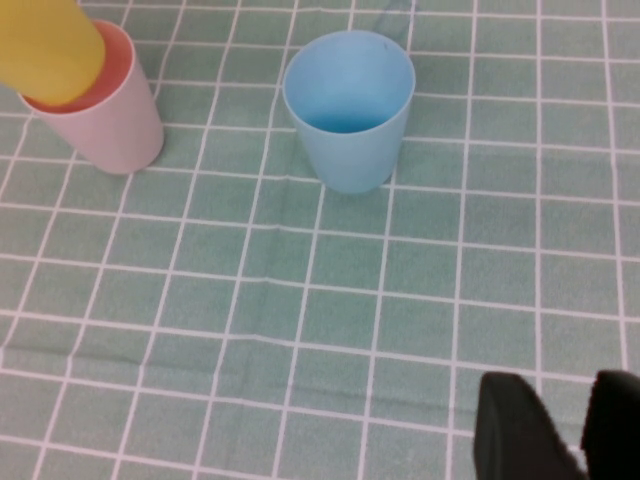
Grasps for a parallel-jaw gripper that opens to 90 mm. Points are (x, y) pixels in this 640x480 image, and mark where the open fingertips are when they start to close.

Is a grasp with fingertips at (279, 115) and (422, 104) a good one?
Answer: Yes

